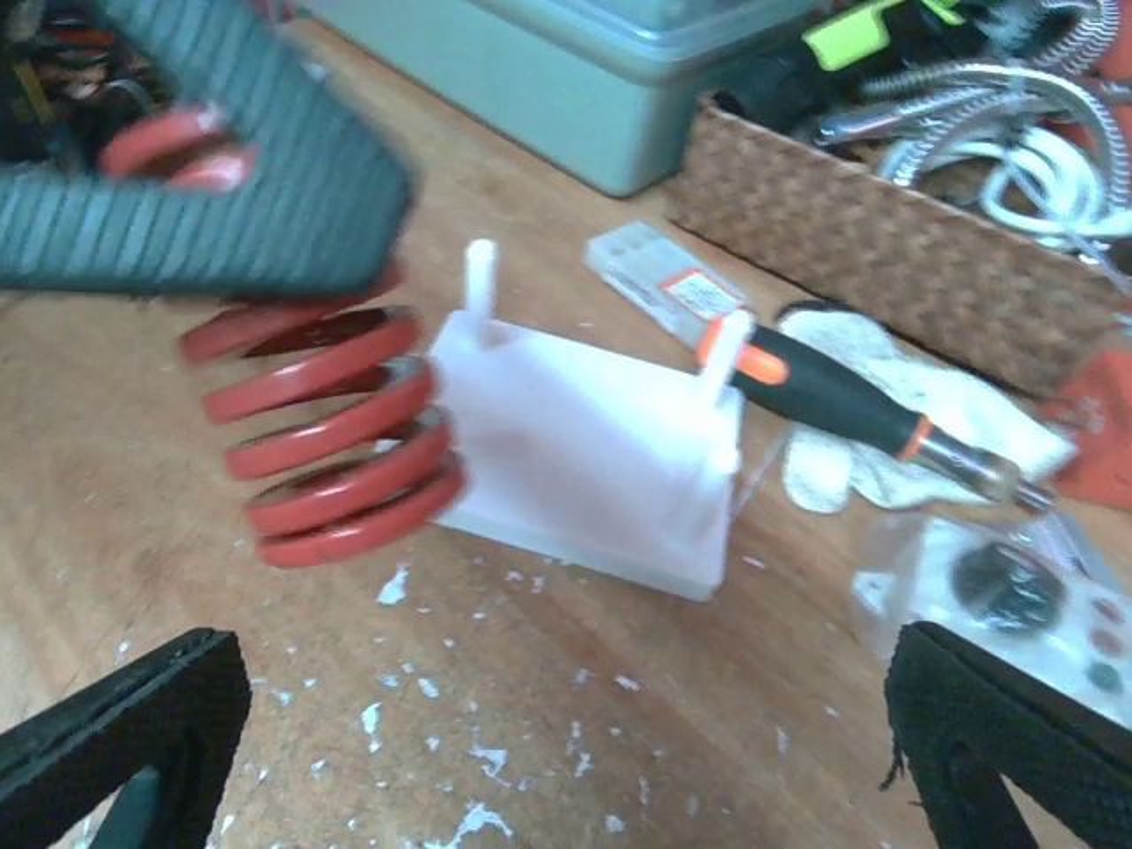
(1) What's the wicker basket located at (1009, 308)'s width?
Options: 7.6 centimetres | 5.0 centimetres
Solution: 7.6 centimetres
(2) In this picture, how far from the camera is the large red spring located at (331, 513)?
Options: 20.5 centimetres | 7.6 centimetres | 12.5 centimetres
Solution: 7.6 centimetres
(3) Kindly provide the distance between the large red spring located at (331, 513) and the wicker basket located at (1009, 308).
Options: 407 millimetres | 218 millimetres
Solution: 407 millimetres
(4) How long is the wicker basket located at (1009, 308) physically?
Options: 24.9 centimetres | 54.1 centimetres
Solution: 24.9 centimetres
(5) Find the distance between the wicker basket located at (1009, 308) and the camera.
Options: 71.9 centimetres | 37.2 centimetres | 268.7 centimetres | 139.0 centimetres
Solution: 37.2 centimetres
